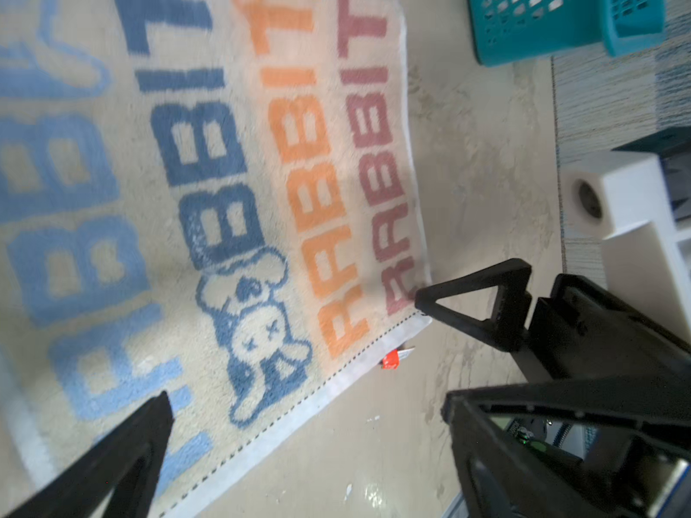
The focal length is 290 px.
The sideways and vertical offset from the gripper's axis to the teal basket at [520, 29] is 19.8 centimeters right and 13.8 centimeters up.
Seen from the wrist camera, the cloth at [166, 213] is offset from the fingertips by 6.7 centimeters left.
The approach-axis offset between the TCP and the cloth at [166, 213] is 7.1 centimeters.
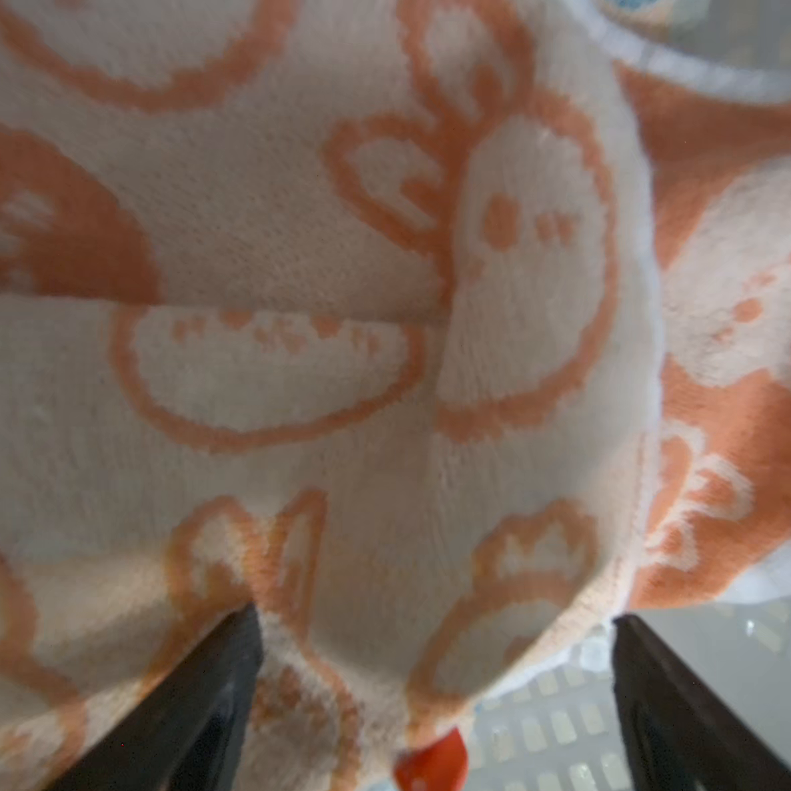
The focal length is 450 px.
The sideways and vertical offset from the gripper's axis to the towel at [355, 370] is 1.6 centimeters left and 4.9 centimeters up.
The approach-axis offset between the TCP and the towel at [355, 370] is 2.3 centimeters.
